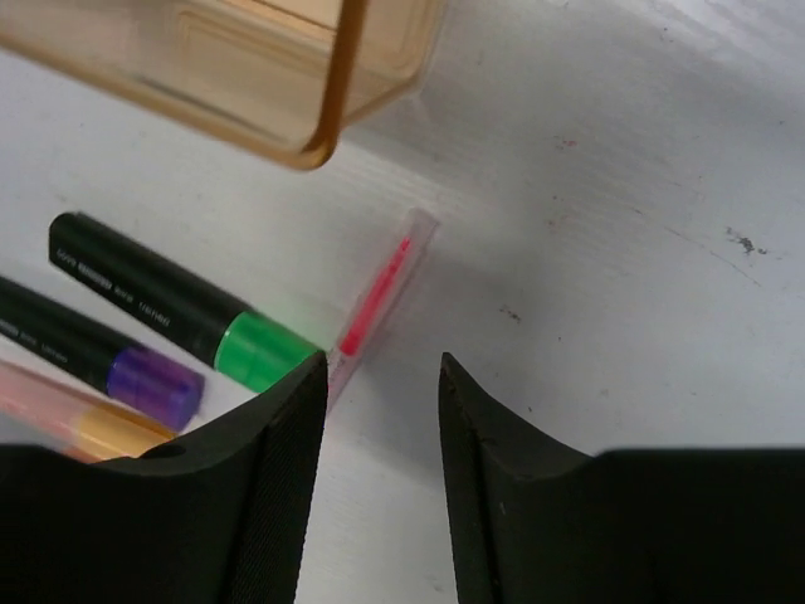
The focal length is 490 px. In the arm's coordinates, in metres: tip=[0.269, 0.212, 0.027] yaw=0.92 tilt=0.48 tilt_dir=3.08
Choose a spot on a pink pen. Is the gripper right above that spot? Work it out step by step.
Pink pen: pixel (372, 307)
Where the gripper would land: (398, 336)
Gap right in the image ≈ -0.008 m
Gap up in the image ≈ 0.012 m
Image right, in the arm's axes = (cos(yaw), sin(yaw)) = (cos(0.92), sin(0.92)) = (0.606, 0.796)
Image up, in the arm's axes = (-sin(yaw), cos(yaw)) = (-0.796, 0.606)
Move = gap right × image right + gap up × image up = -0.008 × (0.606, 0.796) + 0.012 × (-0.796, 0.606) = (-0.014, 0.001) m
Target = tip + move = (0.269, 0.212) + (-0.014, 0.001) = (0.255, 0.213) m
Distance to move = √((-0.014)² + 0.001²) = 0.014 m
Lined up (within 0.02 m)? 0.014 < 0.02, so yes
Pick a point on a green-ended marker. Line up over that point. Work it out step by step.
Green-ended marker: pixel (183, 307)
Where the gripper would land: (398, 336)
Gap right in the image ≈ -0.071 m
Gap up in the image ≈ 0.007 m
Image right, in the arm's axes = (cos(yaw), sin(yaw)) = (cos(0.92), sin(0.92)) = (0.606, 0.796)
Image up, in the arm's axes = (-sin(yaw), cos(yaw)) = (-0.796, 0.606)
Move = gap right × image right + gap up × image up = -0.071 × (0.606, 0.796) + 0.007 × (-0.796, 0.606) = (-0.049, -0.052) m
Target = tip + move = (0.269, 0.212) + (-0.049, -0.052) = (0.220, 0.160) m
Distance to move = √((-0.049)² + (-0.052)²) = 0.071 m
Lined up already (within 0.02 m)? 0.071 ≥ 0.02, so no
